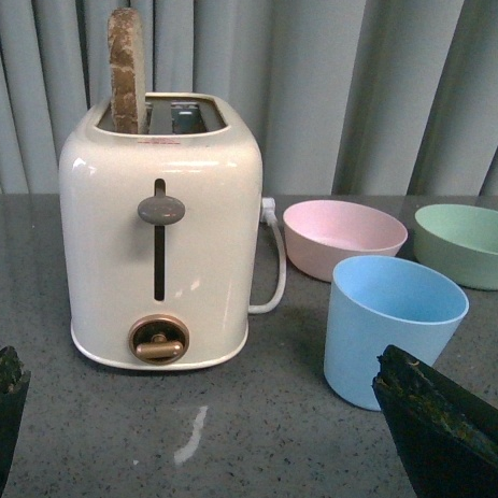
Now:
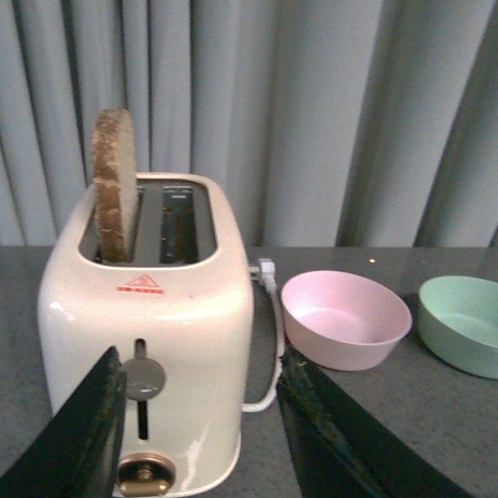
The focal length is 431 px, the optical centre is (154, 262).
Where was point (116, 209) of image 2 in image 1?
[131, 93]
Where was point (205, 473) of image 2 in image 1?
[218, 343]
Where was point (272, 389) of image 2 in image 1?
[276, 296]
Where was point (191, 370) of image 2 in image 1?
[207, 219]
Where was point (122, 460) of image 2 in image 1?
[137, 323]
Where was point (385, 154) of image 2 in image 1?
[380, 100]
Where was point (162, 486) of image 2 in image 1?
[177, 346]
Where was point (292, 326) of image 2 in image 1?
[293, 246]
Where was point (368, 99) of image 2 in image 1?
[363, 44]
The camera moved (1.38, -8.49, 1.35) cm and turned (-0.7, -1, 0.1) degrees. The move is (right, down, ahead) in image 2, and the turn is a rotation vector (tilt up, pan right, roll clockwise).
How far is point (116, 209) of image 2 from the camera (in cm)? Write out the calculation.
Same point in image 1: (131, 93)
Lens distortion: small
Without the rotation = (131, 93) rotated by (0.7, 1, -0.1) degrees = (138, 87)
Shift in y = 87 − 209 = -122 px
Pixels from centre = 87 − 262 = -175 px
Depth = (focal length × move down − pixels from centre × move ahead) ÷ shift = (431 × (-8.49) − (-175) × 1.35) ÷ (-122) = (-3659.19 − (-236.25)) ÷ (-122) = -3422.94 ÷ (-122) = 28.1 cm
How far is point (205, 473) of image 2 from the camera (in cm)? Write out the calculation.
Same point in image 1: (218, 343)
Lens distortion: small
Without the rotation = (218, 343) rotated by (0.7, 1, -0.1) degrees = (226, 338)
Shift in y = 338 − 473 = -135 px
Pixels from centre = 338 − 262 = 76 px
Depth = (focal length × move down − pixels from centre × move ahead) ÷ shift = (431 × (-8.49) − 76 × 1.35) ÷ (-135) = (-3659.19 − 102.6) ÷ (-135) = -3761.79 ÷ (-135) = 27.9 cm
